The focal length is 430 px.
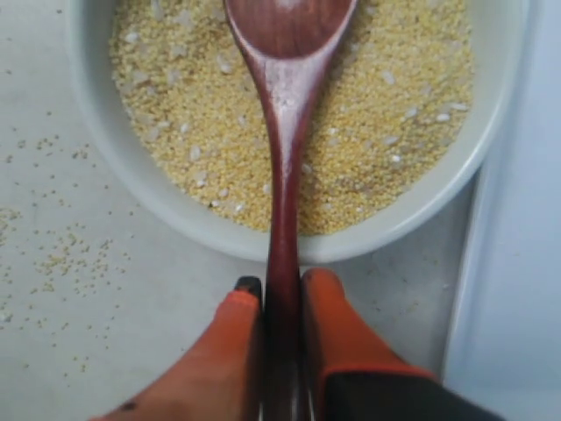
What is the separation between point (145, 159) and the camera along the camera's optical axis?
13.2cm

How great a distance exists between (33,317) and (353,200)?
149 mm

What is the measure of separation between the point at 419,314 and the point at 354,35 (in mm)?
136

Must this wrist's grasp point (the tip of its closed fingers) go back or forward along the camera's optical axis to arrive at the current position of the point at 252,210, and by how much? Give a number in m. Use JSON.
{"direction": "forward", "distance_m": 0.018}

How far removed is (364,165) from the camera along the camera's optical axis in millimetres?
133

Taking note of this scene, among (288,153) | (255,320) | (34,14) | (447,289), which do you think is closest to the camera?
(255,320)

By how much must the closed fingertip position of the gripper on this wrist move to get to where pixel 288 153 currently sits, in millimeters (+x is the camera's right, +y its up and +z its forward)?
(1, 45, 0)

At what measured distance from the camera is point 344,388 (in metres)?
0.067

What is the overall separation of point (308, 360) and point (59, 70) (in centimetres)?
14.2

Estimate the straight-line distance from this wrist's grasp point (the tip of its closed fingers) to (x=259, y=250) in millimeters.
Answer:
23

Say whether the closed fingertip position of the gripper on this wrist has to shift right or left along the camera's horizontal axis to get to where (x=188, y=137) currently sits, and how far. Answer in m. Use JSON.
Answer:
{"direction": "left", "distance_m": 0.030}

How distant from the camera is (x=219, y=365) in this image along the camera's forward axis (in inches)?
2.98

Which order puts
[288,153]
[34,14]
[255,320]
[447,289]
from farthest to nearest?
[447,289] → [34,14] → [288,153] → [255,320]

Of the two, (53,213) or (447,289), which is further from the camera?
(447,289)

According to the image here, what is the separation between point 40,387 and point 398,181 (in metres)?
0.181

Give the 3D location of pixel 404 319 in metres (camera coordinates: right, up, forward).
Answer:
(0.059, -0.060, 0.205)

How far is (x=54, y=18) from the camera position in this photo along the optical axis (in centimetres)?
16.4

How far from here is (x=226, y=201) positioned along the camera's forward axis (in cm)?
13.8

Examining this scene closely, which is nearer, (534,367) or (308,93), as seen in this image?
(308,93)

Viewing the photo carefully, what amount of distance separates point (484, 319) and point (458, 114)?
0.389ft

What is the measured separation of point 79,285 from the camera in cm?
18.7

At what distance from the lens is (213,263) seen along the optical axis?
190 mm

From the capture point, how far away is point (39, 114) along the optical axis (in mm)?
171

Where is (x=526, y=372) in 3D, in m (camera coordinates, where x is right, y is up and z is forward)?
(0.122, -0.089, 0.215)

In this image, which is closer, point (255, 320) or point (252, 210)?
point (255, 320)

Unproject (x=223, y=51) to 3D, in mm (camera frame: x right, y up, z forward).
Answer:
(-18, 44, 136)

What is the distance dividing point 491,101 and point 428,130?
0.066 feet
